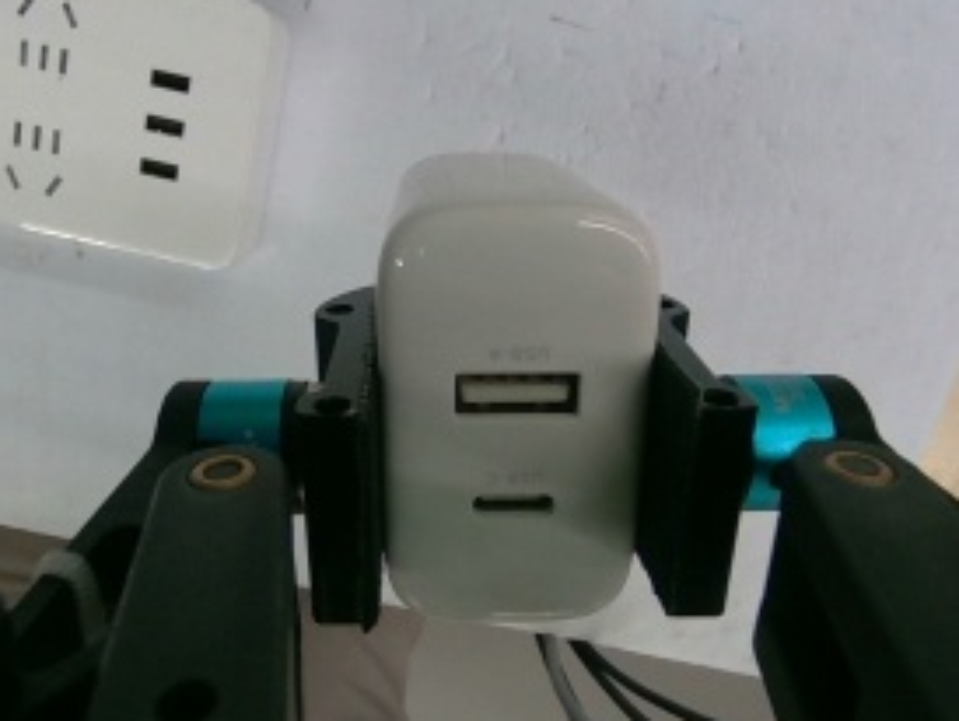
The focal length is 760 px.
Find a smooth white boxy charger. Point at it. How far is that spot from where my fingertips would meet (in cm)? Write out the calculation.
Where the fingertips would meet: at (479, 393), depth ≈ 11.2 cm
Smooth white boxy charger: at (519, 295), depth ≈ 8.9 cm
Ahead = object depth − fingertip depth = 8.9 − 11.2 = -2.3 cm
Right of the fingertips ≈ 0.3 cm
Down from the fingertips ≈ -1.3 cm
Straight-line distance = √(ahead² + right² + down²) = √((-2.3)² + 0.3² + (-1.3)²) = 2.7 cm
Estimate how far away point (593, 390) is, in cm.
9.2
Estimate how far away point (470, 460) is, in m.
0.095
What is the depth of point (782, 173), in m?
0.273
